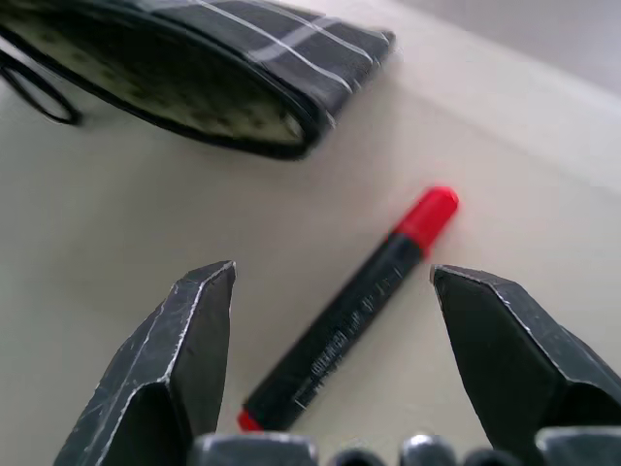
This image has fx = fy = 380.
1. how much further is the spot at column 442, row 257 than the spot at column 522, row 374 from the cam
10 centimetres.
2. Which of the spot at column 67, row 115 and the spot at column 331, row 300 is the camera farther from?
The spot at column 67, row 115.
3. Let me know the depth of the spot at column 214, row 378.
7 centimetres.
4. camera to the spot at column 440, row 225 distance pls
16 centimetres.
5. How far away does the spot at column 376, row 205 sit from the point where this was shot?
17 centimetres.
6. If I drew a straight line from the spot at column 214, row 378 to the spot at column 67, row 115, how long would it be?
20 centimetres.
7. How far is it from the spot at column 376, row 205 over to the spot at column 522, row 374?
11 centimetres.
